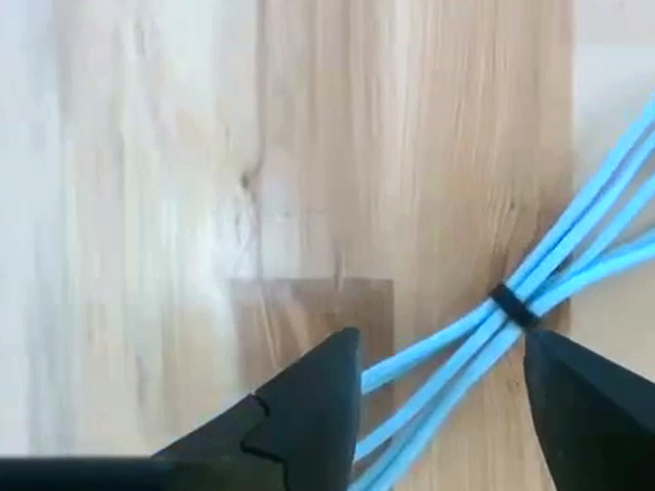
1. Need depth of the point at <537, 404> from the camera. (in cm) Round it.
Roughly 9 centimeters.
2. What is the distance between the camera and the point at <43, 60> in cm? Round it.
Roughly 14 centimeters.
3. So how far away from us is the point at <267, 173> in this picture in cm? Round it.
Roughly 13 centimeters.
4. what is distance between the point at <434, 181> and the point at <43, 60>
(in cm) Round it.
Roughly 10 centimeters.
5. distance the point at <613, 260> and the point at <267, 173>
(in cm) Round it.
Roughly 9 centimeters.
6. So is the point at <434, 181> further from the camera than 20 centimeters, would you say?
No.
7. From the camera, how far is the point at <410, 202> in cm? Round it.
Roughly 13 centimeters.
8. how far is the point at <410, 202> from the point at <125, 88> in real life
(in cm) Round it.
Roughly 7 centimeters.
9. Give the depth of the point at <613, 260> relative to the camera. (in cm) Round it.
Roughly 12 centimeters.
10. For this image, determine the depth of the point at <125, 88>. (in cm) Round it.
Roughly 14 centimeters.
